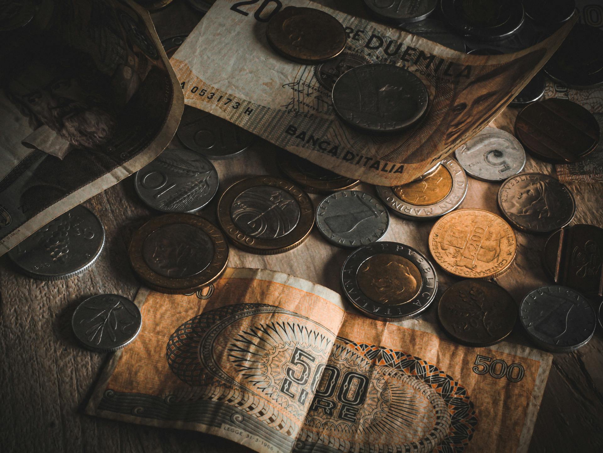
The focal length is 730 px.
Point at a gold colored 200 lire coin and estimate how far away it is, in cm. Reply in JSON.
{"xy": [473, 243], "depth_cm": 20.3}
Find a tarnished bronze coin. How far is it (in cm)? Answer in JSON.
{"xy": [178, 253], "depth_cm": 19.5}
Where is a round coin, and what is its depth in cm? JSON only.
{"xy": [388, 280], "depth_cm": 19.5}
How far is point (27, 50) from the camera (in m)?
0.208
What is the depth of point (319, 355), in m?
0.185
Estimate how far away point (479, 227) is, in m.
0.206
